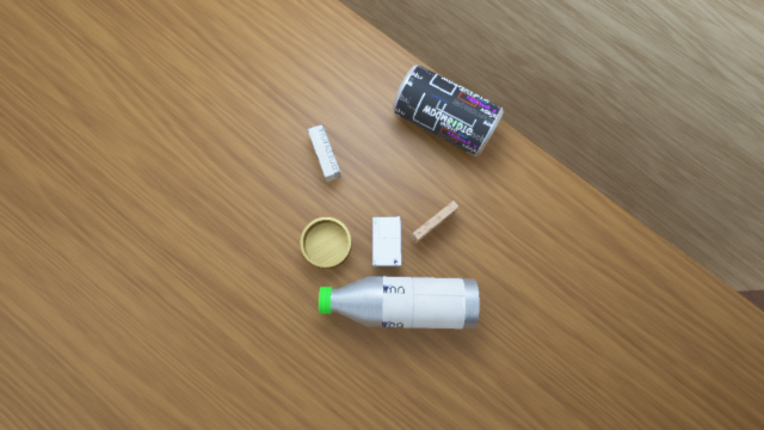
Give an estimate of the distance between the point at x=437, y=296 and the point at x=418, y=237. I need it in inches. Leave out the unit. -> 3
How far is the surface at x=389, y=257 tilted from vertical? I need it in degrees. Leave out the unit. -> 90
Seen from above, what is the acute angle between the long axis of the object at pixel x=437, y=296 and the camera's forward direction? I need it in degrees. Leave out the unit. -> 87
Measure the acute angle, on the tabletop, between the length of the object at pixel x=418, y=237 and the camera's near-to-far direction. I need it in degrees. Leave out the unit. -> 47
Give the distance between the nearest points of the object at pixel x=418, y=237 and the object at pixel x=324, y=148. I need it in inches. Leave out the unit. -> 5
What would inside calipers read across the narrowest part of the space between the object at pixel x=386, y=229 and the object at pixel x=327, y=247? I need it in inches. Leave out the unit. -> 1
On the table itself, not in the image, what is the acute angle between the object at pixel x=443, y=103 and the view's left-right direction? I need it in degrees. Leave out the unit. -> 29
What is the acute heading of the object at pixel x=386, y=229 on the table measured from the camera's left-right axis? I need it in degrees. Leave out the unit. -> 89
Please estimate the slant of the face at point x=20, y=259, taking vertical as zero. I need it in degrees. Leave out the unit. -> 90
